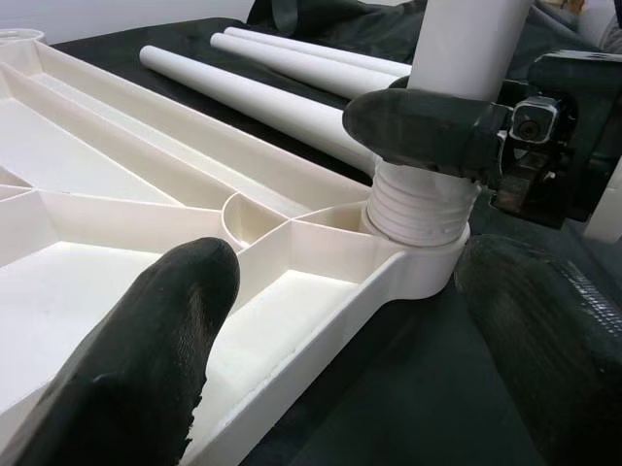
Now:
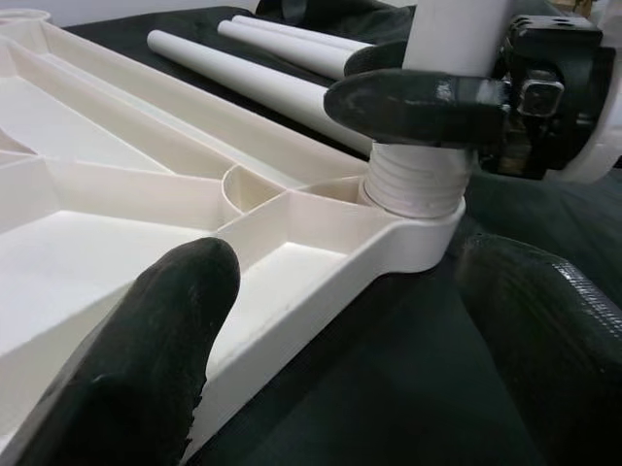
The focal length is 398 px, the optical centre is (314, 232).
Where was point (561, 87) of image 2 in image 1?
[554, 112]
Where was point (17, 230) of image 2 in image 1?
[19, 262]
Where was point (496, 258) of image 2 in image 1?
on the gripper
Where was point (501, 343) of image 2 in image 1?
on the gripper
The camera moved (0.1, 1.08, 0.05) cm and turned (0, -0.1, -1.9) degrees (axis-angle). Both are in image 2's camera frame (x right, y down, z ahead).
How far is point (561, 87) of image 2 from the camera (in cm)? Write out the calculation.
Match in image 1: (554, 112)
Lens distortion: small
Corrected for the turn = (554, 112) rotated by (0, 0.1, 1.9) degrees = (559, 120)
Disparity in y = 120 − 87 = 33 px
Pixels from centre = 120 − 232 = -112 px
Depth = (focal length × move down − pixels from centre × move ahead) ÷ disparity = (398 × 1.08 − (-112) × 0.05) ÷ 33 = (429.84 − (-5.6)) ÷ 33 = 435.44 ÷ 33 = 13.2 cm
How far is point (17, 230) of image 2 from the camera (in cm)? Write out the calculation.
Match in image 1: (19, 262)
Lens distortion: small
Corrected for the turn = (19, 262) rotated by (0, 0.1, 1.9) degrees = (19, 252)
Disparity in y = 252 − 230 = 22 px
Pixels from centre = 252 − 232 = 20 px
Depth = (focal length × move down − pixels from centre × move ahead) ÷ disparity = (398 × 1.08 − 20 × 0.05) ÷ 22 = (429.84 − 1) ÷ 22 = 428.84 ÷ 22 = 19.5 cm
